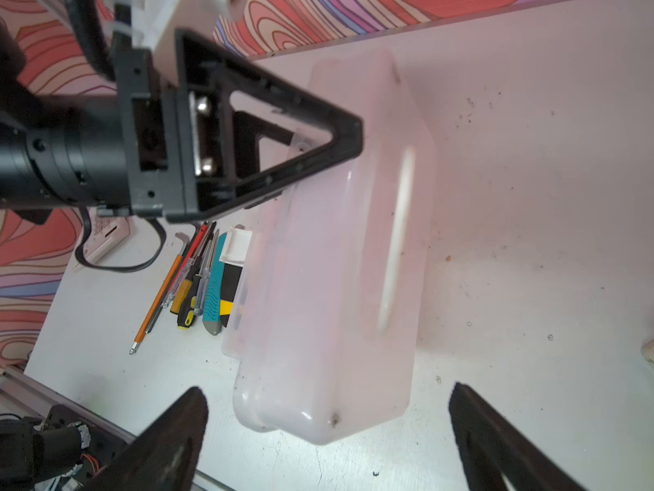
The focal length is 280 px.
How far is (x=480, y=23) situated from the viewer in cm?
44.4

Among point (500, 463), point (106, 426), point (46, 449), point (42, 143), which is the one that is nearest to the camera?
point (500, 463)

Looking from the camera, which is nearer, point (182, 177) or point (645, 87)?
point (182, 177)

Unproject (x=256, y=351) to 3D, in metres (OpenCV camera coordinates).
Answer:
(-0.033, 0.046, 0.129)

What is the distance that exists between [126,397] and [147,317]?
0.124 metres

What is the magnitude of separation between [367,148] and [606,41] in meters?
0.473

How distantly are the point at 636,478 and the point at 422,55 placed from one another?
0.550m

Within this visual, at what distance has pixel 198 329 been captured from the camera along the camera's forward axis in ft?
1.482

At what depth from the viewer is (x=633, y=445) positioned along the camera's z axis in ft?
0.839

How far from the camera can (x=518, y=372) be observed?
0.298 metres

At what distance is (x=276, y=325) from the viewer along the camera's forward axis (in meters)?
0.129

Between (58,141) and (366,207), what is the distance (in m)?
0.149

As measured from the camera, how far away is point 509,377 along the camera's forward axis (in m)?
0.299

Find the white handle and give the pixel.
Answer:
[398, 237]

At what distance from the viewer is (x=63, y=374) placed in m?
0.523

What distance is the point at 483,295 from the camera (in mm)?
330

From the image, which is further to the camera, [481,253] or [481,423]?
[481,253]

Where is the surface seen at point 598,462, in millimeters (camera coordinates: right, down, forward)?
(253, 189, 259)
